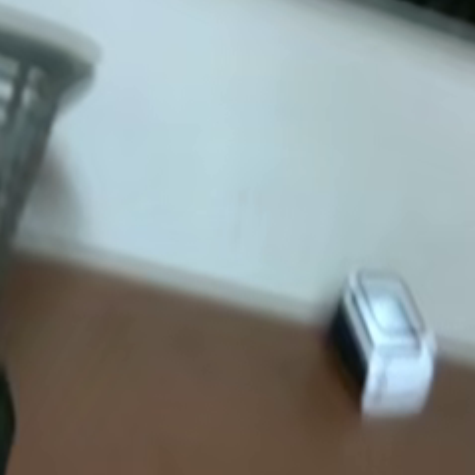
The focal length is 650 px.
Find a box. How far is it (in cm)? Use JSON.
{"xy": [382, 338], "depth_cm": 69.4}
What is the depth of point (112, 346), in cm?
64.8
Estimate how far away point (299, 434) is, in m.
0.619
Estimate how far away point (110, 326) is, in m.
0.677
